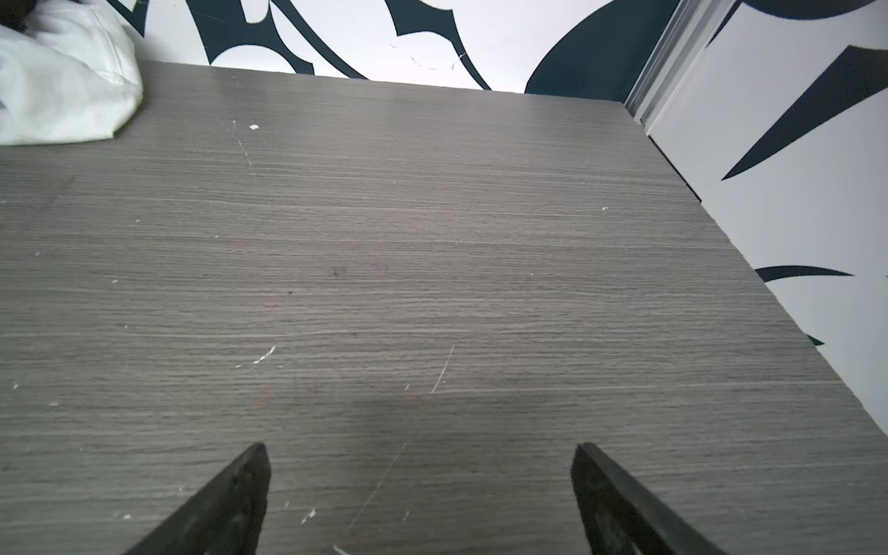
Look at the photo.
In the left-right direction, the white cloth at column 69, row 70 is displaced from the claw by 26.7 centimeters left.
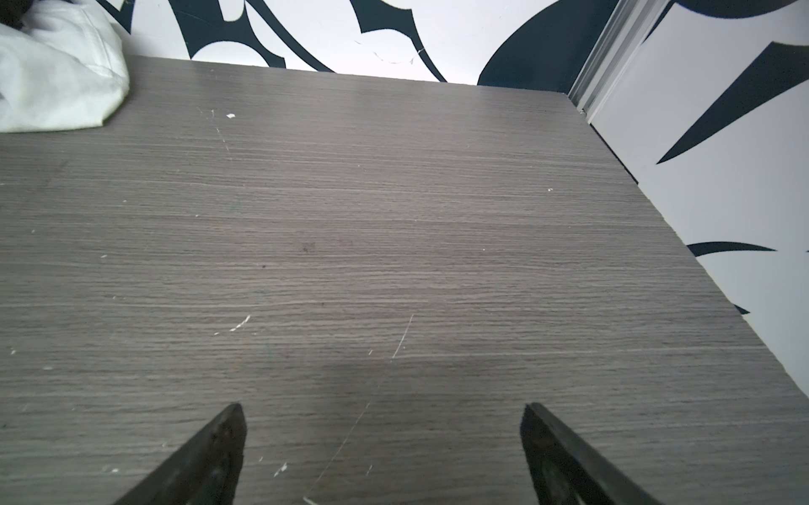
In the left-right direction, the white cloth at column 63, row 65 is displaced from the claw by 26.7 centimeters left.
